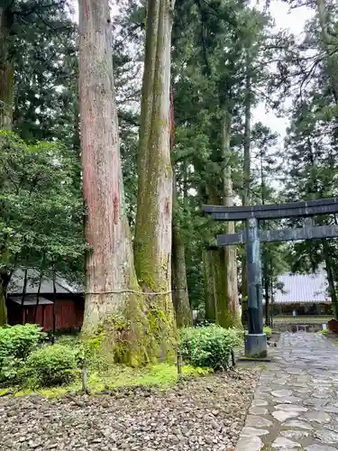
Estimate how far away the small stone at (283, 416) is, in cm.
389.1
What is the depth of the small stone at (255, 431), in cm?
336.7
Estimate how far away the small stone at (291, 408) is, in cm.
414.8
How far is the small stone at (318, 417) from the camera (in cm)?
379.9
